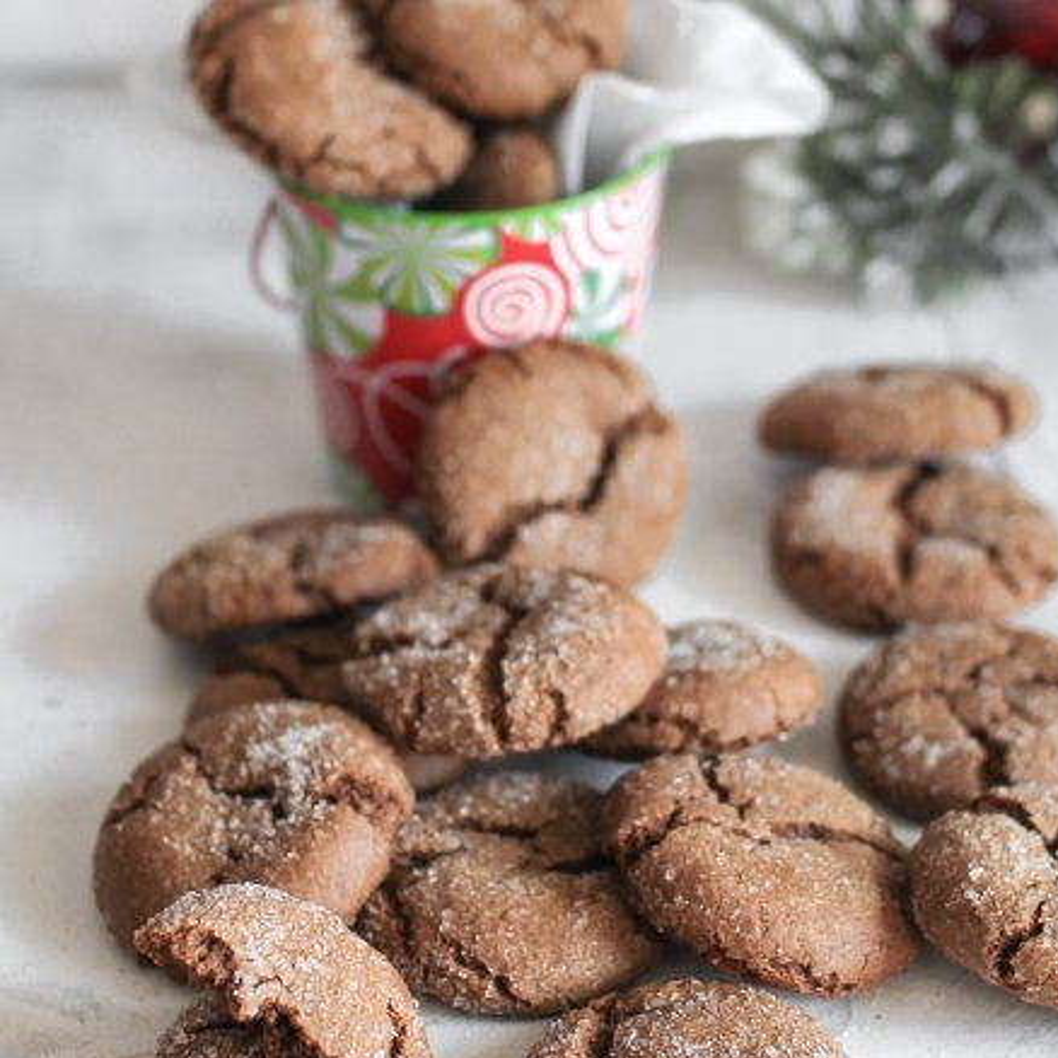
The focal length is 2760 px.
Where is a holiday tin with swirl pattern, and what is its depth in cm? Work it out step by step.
Location: (452, 300)
Endpoints: (312, 363), (660, 204)
Size in pixels = sqrt((660 - 312)^2 + (363 - 204)^2) = 383 px
Physical size: about 8.9 cm
Depth = focal length * physical size / size in pixels = 2760 * 8.9 / 383 = 64.1 cm
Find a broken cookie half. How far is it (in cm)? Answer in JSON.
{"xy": [286, 1037], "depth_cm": 51.5}
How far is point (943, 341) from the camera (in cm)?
75.4
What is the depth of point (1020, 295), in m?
0.773
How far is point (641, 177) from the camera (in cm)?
64.1
